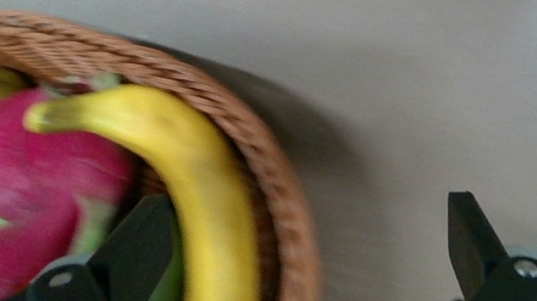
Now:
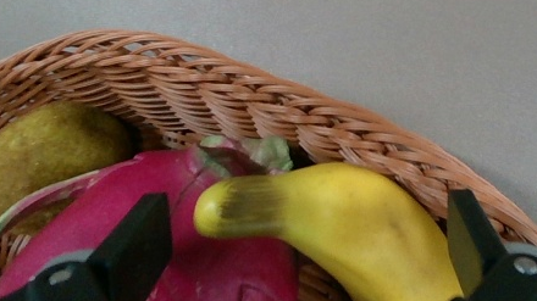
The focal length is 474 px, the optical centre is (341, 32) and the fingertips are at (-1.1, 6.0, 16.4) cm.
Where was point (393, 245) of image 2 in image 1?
[163, 130]
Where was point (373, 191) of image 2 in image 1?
[148, 100]
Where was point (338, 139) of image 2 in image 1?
[140, 70]
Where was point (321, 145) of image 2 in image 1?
[136, 75]
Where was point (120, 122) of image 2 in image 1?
[16, 73]
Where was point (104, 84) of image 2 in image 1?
out of view
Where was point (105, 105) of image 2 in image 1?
[3, 62]
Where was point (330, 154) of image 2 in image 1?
[144, 80]
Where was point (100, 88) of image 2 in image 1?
out of view
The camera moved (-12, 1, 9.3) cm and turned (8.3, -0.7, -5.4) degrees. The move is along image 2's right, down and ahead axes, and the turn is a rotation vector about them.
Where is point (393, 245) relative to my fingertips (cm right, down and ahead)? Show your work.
Same point in image 1: (163, 130)
Lens distortion: small
With the camera's turn undone = (163, 130) rotated by (-8.3, 0.7, 5.4) degrees = (151, 186)
Parallax in x = 151 − 393 = -242 px
Pixels from centre = 151 − 341 = -190 px
Depth = (focal length × move right − pixels from centre × move ahead) ÷ parallax = (474 × (-12) − (-190) × 9.3) ÷ (-242) = (-5688 − (-1767)) ÷ (-242) = -3921 ÷ (-242) = 16.2 cm
Right of the camera = (x − centre x) × depth ÷ focal length = (393 − 341) × 16.2 ÷ 474 = 1.8 cm
Down from the camera = (y − centre y) × depth ÷ focal length = (245 − 32) × 16.2 ÷ 474 = 7.3 cm
From the fingertips = (right, down, depth) − fingertips = (1.8, 7.3, 16.2) − (-1.1, 6.0, 16.4) = (2.9, 1.3, -0.2) cm
Would the fingertips close on that exact spot? maybe
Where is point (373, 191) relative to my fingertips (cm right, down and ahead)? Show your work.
Same point in image 1: (148, 100)
Lens distortion: small
With the camera's turn undone = (148, 100) rotated by (-8.3, 0.7, 5.4) degrees = (140, 152)
Parallax in x = 140 − 373 = -233 px
Pixels from centre = 140 − 341 = -201 px
Depth = (focal length × move right − pixels from centre × move ahead) ÷ parallax = (474 × (-12) − (-201) × 9.3) ÷ (-233) = (-5688 − (-1869.3)) ÷ (-233) = -3818.7 ÷ (-233) = 16.4 cm
Right of the camera = (x − centre x) × depth ÷ focal length = (373 − 341) × 16.4 ÷ 474 = 1.1 cm
Down from the camera = (y − centre y) × depth ÷ focal length = (191 − 32) × 16.4 ÷ 474 = 5.5 cm
From the fingertips = (right, down, depth) − fingertips = (1.1, 5.5, 16.4) − (-1.1, 6.0, 16.4) = (2.2, -0.5, 0.0) cm
Would the fingertips close on that exact spot? maybe
